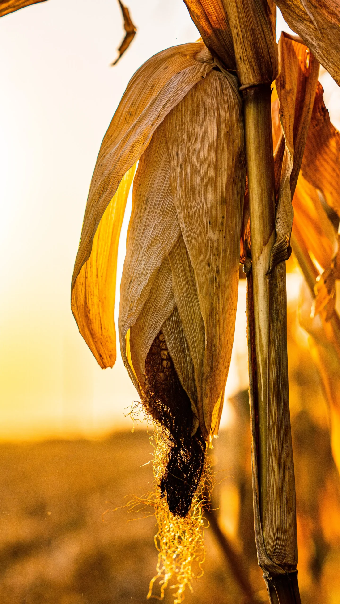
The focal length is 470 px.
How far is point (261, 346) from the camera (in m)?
0.273
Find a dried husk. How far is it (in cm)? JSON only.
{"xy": [183, 234], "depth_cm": 28.9}
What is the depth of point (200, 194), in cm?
28.9
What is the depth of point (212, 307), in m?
0.286
